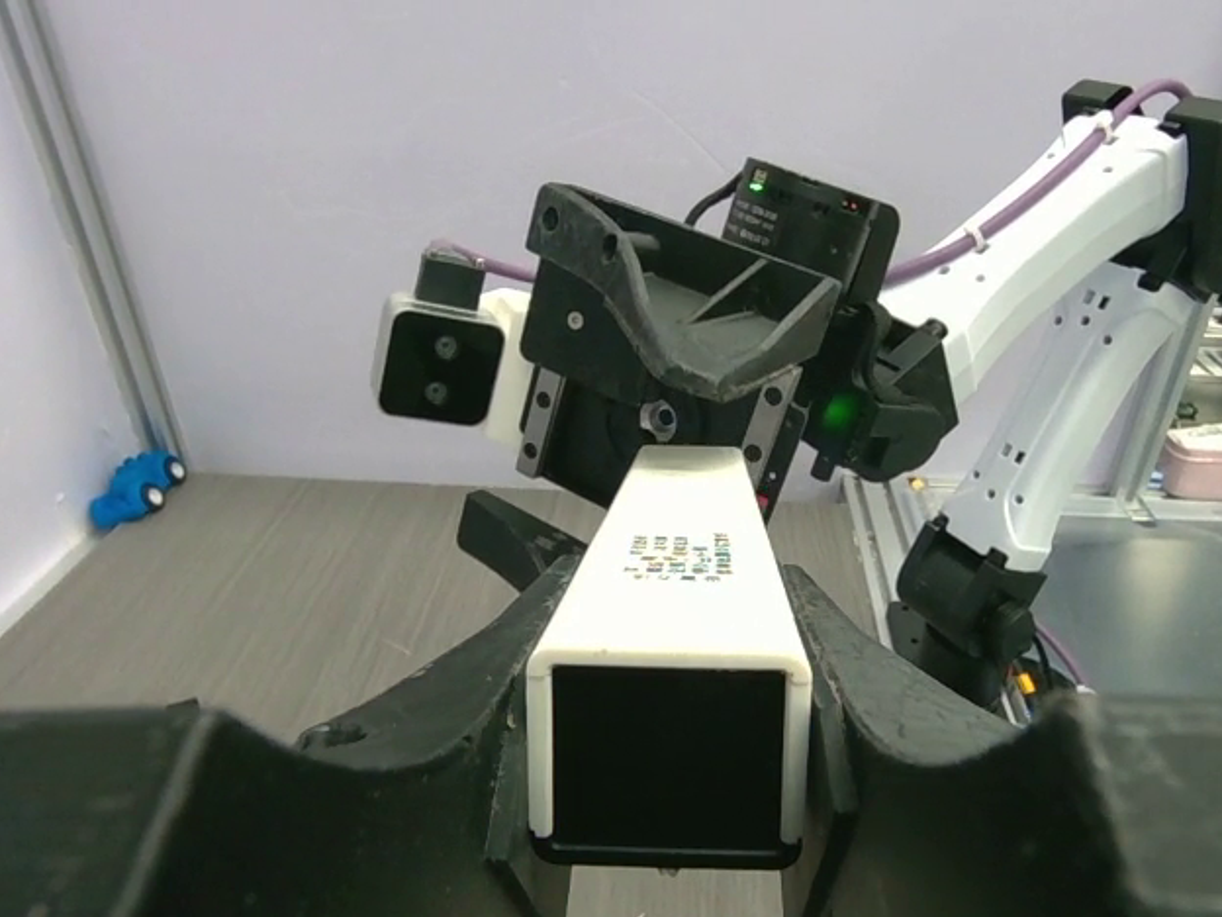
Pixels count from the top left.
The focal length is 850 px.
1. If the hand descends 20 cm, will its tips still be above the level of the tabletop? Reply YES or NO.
YES
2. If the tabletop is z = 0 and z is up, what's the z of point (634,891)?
0.0 cm
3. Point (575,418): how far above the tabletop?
33.7 cm
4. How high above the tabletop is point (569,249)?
40.3 cm
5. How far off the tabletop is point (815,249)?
38.5 cm
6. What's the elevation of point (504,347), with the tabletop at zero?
35.2 cm
